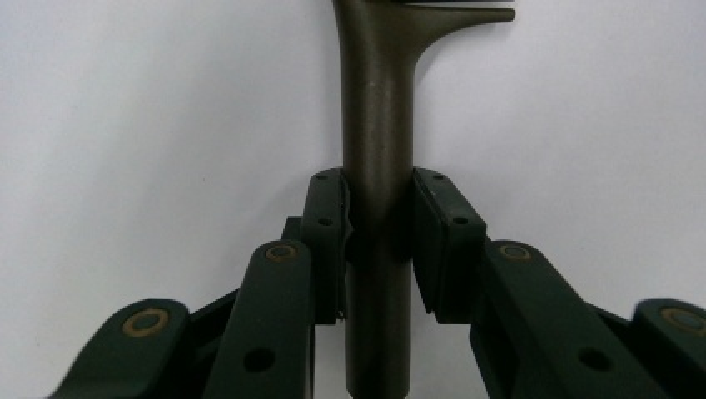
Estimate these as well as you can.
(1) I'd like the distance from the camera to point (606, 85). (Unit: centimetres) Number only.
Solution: 10.1
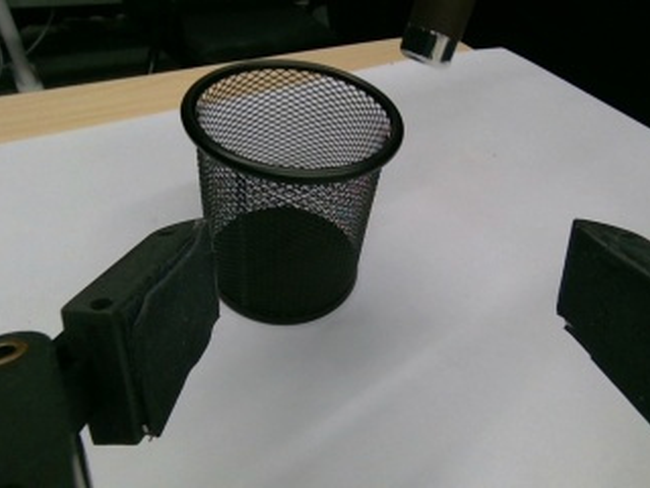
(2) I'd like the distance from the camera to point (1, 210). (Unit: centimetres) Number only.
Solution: 26.0
